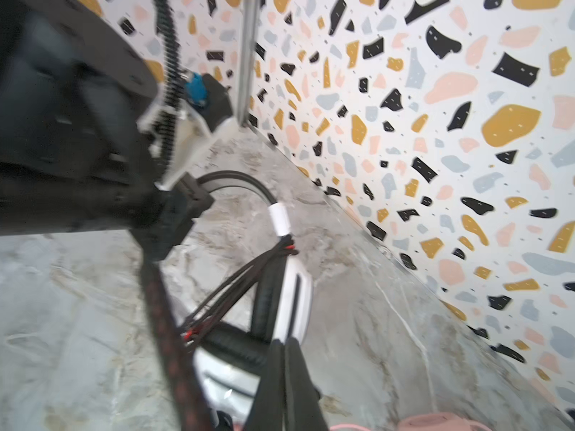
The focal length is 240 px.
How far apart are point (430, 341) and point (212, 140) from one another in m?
0.540

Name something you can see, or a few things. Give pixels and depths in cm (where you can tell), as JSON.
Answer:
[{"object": "pink headphones", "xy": [430, 423]}, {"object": "thin black cable", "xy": [238, 284]}, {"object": "earcups", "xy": [295, 295], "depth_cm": 22.7}]

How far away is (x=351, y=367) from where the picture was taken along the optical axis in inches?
16.83

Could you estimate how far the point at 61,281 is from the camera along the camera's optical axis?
1.307 feet

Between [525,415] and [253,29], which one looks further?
[253,29]

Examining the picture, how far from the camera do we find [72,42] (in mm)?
96

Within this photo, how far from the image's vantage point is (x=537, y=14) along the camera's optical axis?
30.9 cm

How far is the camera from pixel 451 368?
46.9 cm

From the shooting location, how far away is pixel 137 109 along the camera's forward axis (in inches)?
4.69

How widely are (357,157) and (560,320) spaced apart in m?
0.458

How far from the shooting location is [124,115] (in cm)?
11.0

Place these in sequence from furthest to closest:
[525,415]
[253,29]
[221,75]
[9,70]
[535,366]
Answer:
[221,75], [253,29], [535,366], [525,415], [9,70]

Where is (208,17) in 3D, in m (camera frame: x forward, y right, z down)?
(0.544, -0.179, -0.422)

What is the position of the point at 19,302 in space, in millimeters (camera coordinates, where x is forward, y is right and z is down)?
(369, -414, 126)

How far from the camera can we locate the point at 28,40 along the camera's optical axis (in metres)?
0.087

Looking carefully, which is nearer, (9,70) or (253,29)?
(9,70)

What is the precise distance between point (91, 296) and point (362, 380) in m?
0.476

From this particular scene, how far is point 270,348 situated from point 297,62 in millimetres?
626
